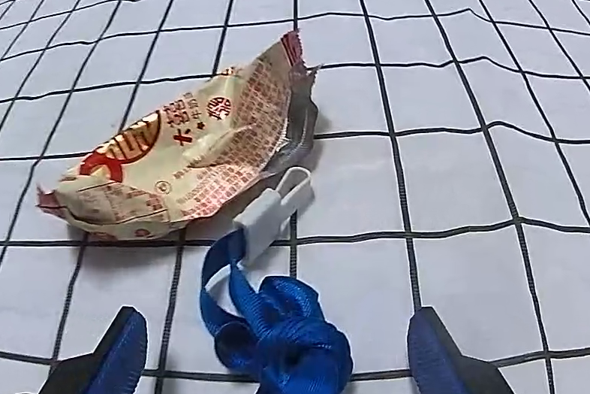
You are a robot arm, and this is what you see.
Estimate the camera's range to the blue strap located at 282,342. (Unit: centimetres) ~11 centimetres
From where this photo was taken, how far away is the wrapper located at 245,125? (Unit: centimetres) ~16 centimetres
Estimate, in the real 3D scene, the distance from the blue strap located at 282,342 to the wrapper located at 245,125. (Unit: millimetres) ~82 millimetres
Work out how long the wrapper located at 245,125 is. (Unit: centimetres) ~9 centimetres
